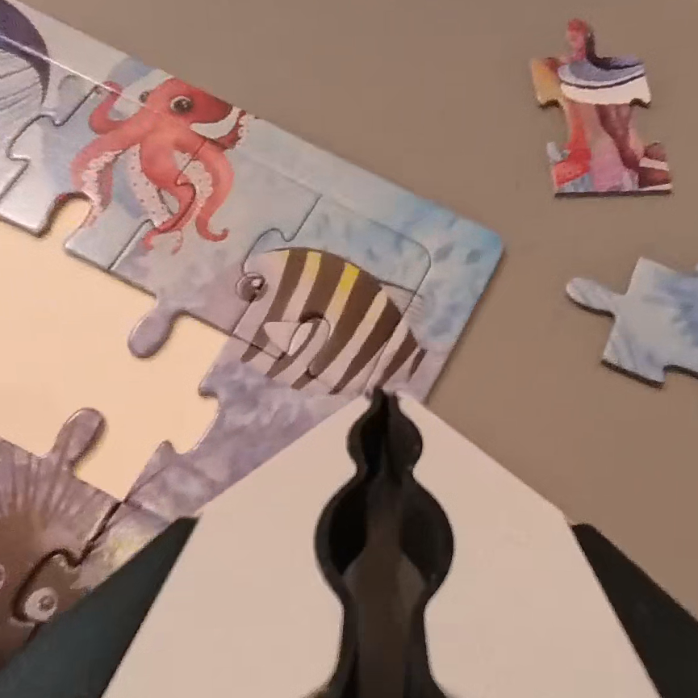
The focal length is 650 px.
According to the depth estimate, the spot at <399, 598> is 14 cm from the camera.
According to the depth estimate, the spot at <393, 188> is 19 cm from the camera.
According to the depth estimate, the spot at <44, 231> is 18 cm from the camera.
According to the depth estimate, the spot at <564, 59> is 21 cm from the camera.
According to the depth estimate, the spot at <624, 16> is 22 cm from the camera.
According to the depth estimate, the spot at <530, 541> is 9 cm from the camera.
